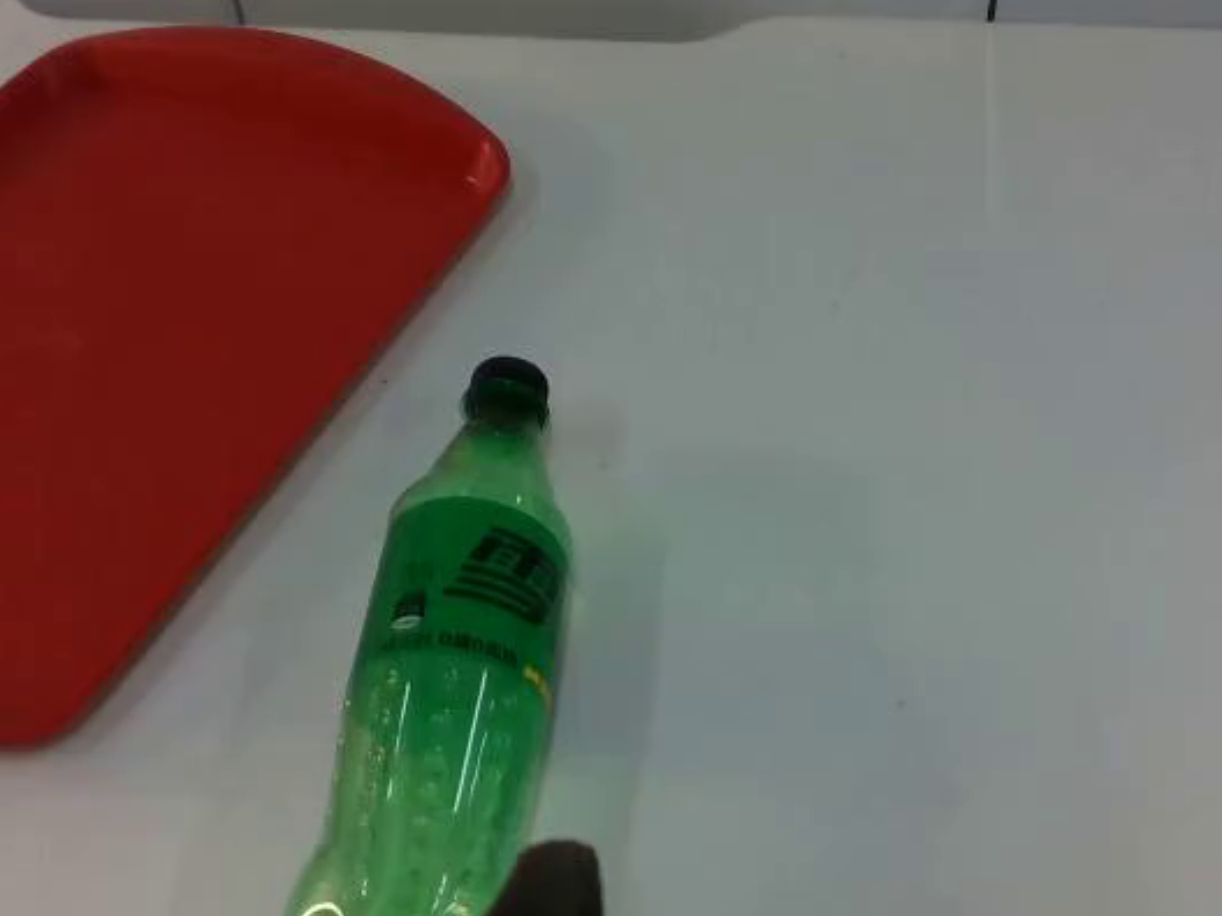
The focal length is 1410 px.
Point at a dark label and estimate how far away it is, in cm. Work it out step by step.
Position in the image: (485, 587)
Edge pixels: (379, 568), (557, 612)
Span in the image = √((557 − 379)² + (612 − 568)²) = 183 px
Real span ≈ 5.7 cm
Depth = focal length × real span / span in the image = 1410 × 5.7 / 183 = 43.9 cm
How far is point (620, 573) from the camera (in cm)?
49.8
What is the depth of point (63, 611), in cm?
49.2
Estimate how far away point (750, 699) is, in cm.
46.4
